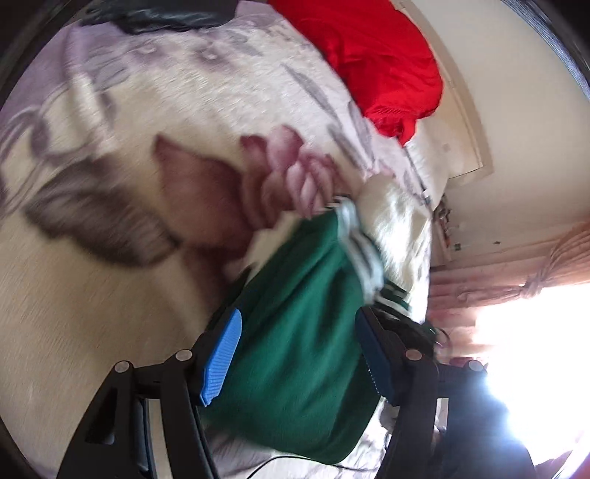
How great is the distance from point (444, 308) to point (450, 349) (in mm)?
348

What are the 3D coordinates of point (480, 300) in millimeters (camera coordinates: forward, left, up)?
(1266, -1377, -385)

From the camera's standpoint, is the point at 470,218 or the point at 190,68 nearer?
the point at 190,68

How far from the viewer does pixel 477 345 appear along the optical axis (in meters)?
1.11

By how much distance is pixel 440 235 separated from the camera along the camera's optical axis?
5.040 feet

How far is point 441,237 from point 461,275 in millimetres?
361

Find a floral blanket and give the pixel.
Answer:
(110, 294)

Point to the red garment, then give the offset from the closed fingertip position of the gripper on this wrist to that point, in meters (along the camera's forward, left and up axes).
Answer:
[375,62], offset (0.455, -0.288, 0.714)

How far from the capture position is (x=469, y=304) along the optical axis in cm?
132.9

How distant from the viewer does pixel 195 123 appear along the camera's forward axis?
0.689ft

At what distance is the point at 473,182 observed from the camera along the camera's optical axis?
1358 mm

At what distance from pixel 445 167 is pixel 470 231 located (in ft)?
2.45

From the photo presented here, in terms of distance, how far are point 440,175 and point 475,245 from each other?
89.6 centimetres

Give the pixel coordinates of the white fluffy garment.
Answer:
(398, 227)

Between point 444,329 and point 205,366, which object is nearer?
point 205,366

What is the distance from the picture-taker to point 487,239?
1.64 m

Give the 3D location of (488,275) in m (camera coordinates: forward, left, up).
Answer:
(1.311, -1.501, -0.210)

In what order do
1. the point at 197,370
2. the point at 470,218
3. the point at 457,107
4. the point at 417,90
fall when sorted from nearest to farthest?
1. the point at 197,370
2. the point at 417,90
3. the point at 457,107
4. the point at 470,218

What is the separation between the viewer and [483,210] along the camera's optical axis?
4.858ft

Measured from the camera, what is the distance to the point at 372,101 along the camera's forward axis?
664mm

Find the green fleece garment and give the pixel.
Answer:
(295, 343)
